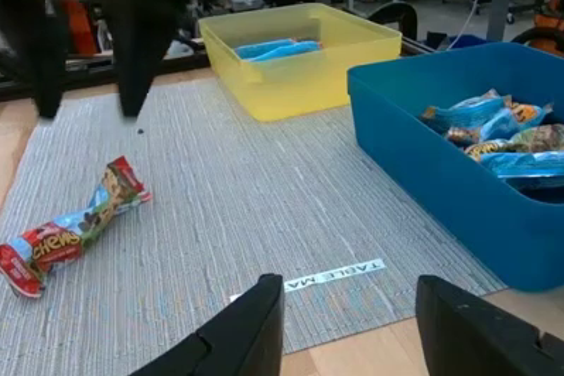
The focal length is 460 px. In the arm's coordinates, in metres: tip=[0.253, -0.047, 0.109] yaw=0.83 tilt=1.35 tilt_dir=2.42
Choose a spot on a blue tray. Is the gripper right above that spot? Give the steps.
Blue tray: pixel (518, 219)
Where the gripper would land: below the image
Gap right in the image ≈ 0.096 m
Gap up in the image ≈ 0.123 m
Image right, in the arm's axes = (cos(yaw), sin(yaw)) = (cos(0.83), sin(0.83)) = (0.675, 0.738)
Image up, in the arm's axes = (-sin(yaw), cos(yaw)) = (-0.738, 0.675)
Move = gap right × image right + gap up × image up = 0.096 × (0.675, 0.738) + 0.123 × (-0.738, 0.675) = (-0.026, 0.154) m
Target = tip + move = (0.253, -0.047) + (-0.026, 0.154) = (0.227, 0.107) m
Length of the move = √((-0.026)² + 0.154²) = 0.156 m
Lined up (within 0.02 m)? 0.156 ≥ 0.02, so no
